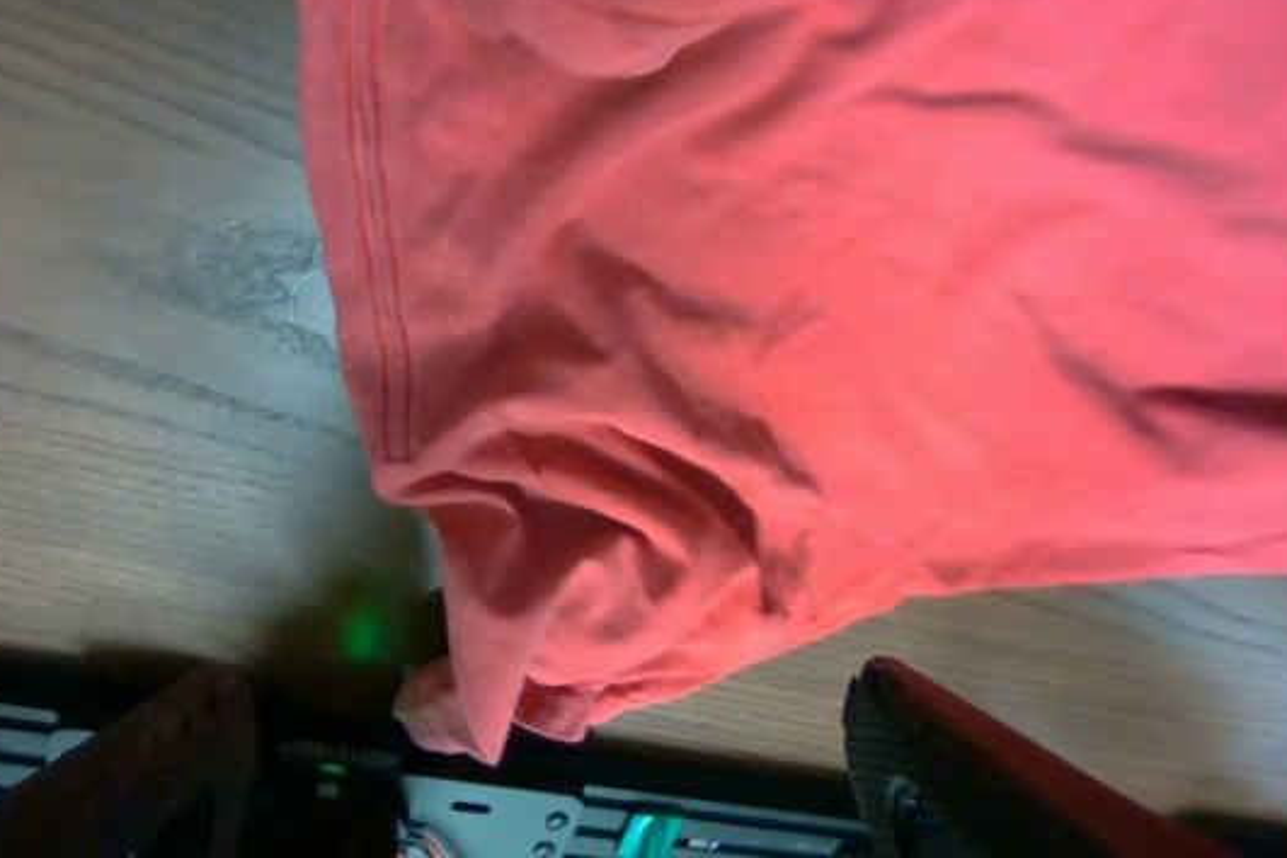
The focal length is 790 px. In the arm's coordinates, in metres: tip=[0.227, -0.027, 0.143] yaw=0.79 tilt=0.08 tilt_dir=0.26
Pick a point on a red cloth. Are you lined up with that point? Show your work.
Red cloth: pixel (827, 265)
Where the gripper would land: (512, 289)
Gap right in the picture ≈ 0.095 m
Gap up in the picture ≈ 0.005 m
Picture right, in the arm's axes = (cos(yaw), sin(yaw)) = (cos(0.79), sin(0.79)) = (0.704, 0.710)
Picture up, in the arm's axes = (-sin(yaw), cos(yaw)) = (-0.710, 0.704)
Move = gap right * picture right + gap up * picture up = 0.095 * (0.704, 0.710) + 0.005 * (-0.710, 0.704) = (0.063, 0.071) m
Target = tip + move = (0.227, -0.027) + (0.063, 0.071) = (0.290, 0.044) m
Distance to move = sqrt(0.063^2 + 0.071^2) = 0.095 m
Lined up (within 0.02 m)? 0.095 >= 0.02, so no
